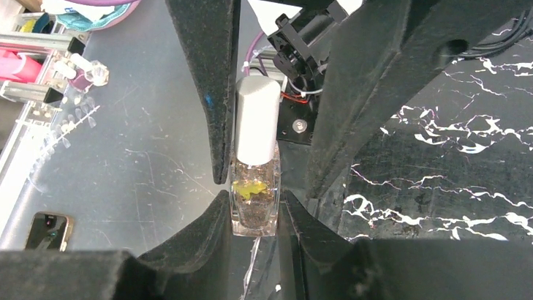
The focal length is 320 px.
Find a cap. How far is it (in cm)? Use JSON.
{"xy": [256, 88], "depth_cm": 10.6}
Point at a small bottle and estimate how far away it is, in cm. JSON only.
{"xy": [254, 167], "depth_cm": 12.3}
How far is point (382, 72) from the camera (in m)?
0.088
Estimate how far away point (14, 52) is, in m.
0.656
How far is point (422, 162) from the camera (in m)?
0.389
